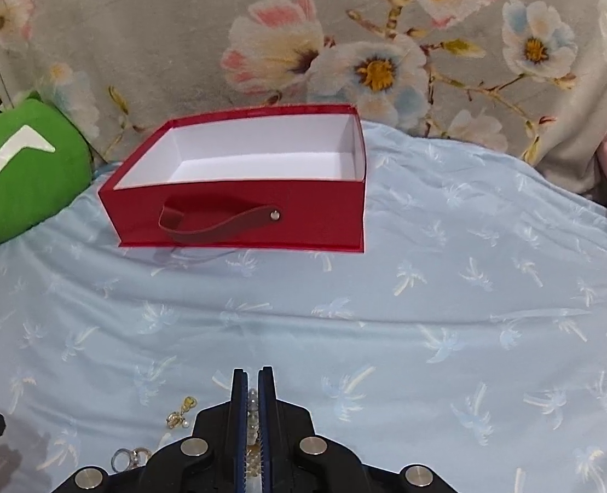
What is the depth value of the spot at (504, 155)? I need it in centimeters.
Around 55.2 centimeters.
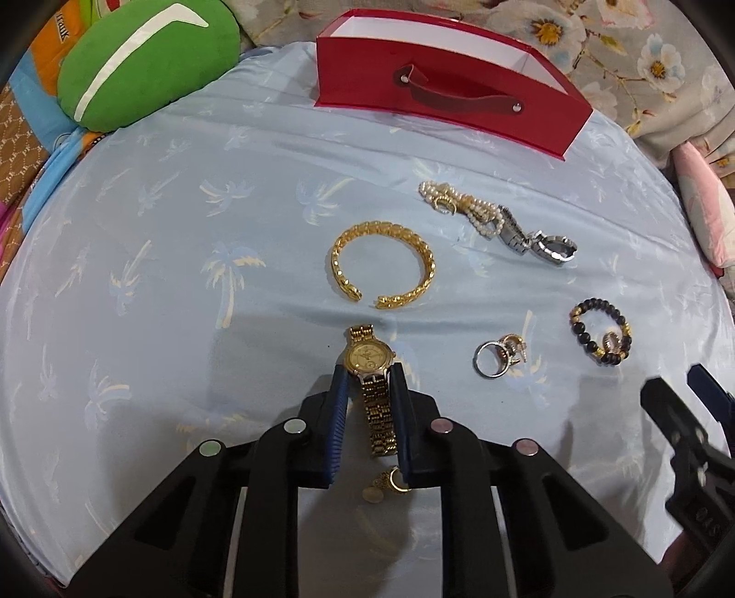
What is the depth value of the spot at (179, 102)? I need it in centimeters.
Around 29.1 centimeters.
